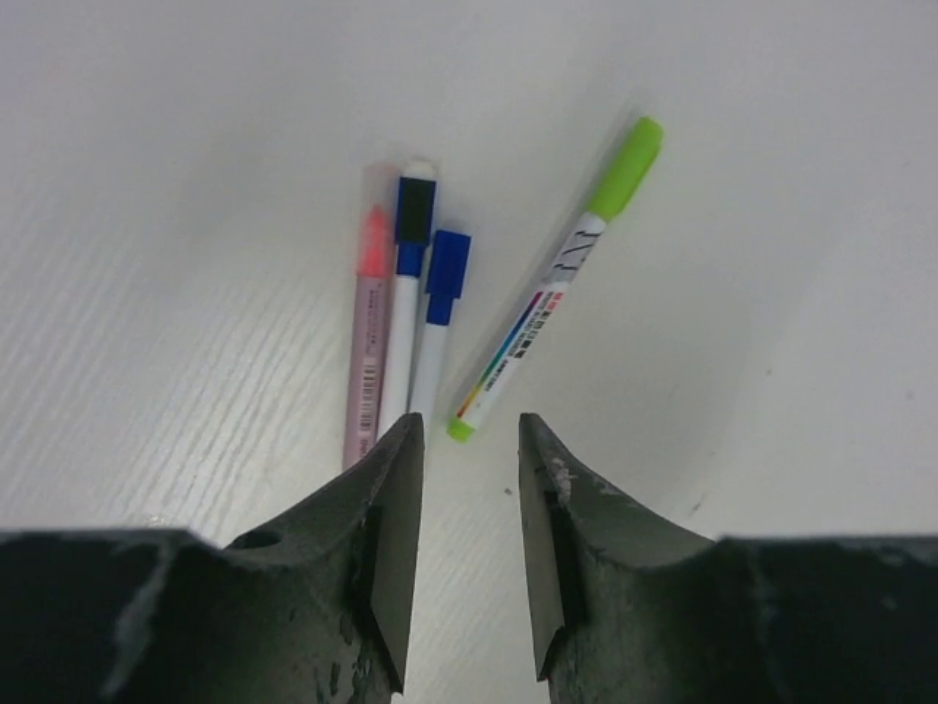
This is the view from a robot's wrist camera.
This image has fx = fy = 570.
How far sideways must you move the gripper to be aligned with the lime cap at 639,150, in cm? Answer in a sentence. The side-to-side move that centers the gripper on the lime cap at 639,150 is 6.4 centimeters to the right.
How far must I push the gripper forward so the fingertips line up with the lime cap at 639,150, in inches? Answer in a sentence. The along-axis distance from the fingertips to the lime cap at 639,150 works out to 4.4 inches.
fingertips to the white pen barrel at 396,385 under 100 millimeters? yes
